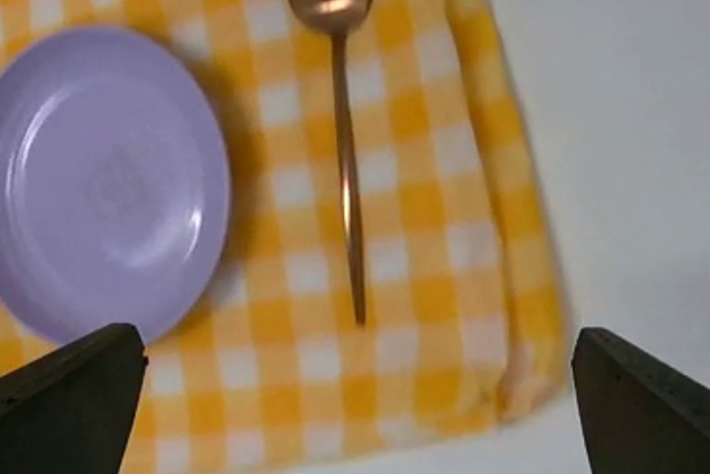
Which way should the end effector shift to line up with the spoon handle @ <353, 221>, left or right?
left
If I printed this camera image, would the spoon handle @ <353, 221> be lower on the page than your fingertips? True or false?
false
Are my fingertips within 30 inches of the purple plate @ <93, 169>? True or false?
true
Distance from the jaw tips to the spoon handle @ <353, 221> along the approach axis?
205 millimeters
